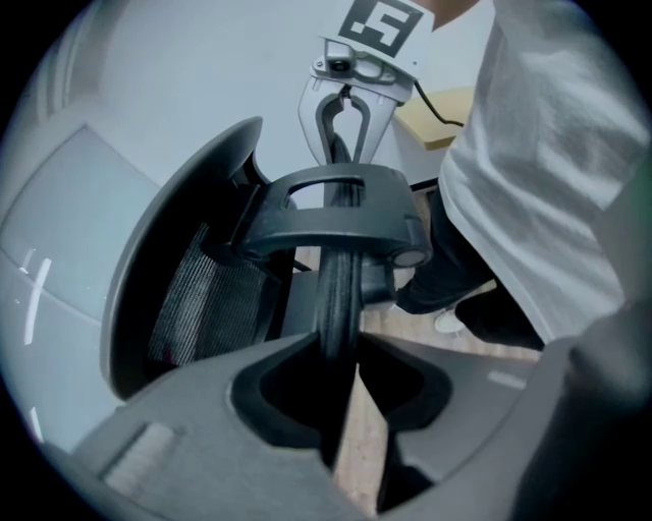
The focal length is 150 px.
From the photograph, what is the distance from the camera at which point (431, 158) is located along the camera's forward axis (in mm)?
989

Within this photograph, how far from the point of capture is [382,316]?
977 mm

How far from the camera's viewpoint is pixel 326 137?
0.146 meters

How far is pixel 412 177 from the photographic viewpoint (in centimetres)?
116.7

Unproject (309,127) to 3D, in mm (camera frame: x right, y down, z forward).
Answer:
(-20, -145, 139)

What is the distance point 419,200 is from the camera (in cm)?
119.5

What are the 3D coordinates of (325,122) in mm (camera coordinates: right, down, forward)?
(-3, -157, 143)

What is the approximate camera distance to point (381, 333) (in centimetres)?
93.4

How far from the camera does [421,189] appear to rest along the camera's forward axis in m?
1.217

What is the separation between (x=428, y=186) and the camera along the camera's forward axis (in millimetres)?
1187

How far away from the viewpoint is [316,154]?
15.8 centimetres
